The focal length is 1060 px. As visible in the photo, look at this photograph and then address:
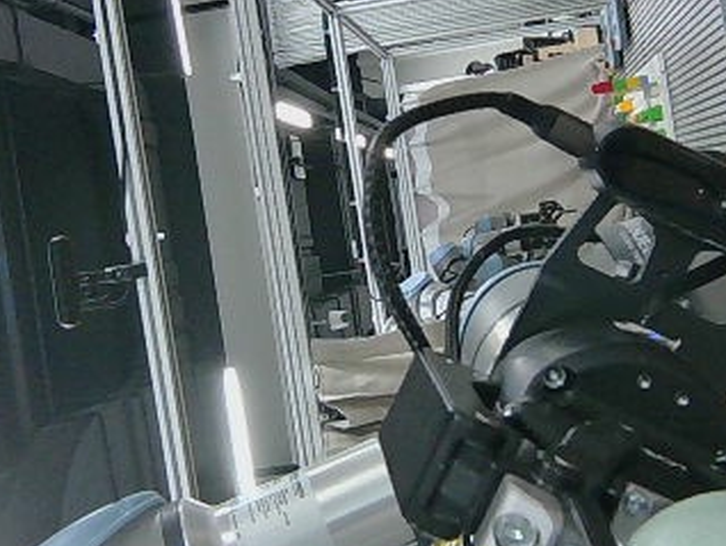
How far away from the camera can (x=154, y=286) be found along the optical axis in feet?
4.741

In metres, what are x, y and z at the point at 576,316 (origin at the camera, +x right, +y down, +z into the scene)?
(0.074, 0.015, 0.365)

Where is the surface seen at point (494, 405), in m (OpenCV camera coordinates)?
(0.043, 0.043, 0.349)

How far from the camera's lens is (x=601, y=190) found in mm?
353

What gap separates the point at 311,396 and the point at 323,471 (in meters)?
1.353

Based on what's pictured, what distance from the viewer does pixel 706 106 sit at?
2310mm

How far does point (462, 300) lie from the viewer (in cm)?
46.2

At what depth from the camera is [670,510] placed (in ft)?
0.787

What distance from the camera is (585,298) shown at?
14.36 inches

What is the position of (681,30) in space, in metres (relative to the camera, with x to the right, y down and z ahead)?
(0.756, -0.574, 2.440)

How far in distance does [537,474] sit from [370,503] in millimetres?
392

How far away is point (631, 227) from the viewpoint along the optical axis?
370mm

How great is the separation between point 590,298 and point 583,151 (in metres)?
0.051

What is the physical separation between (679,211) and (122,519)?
0.486m

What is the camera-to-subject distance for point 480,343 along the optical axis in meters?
0.434

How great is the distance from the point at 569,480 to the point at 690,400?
0.078 meters

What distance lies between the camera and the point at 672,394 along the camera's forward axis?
0.331m
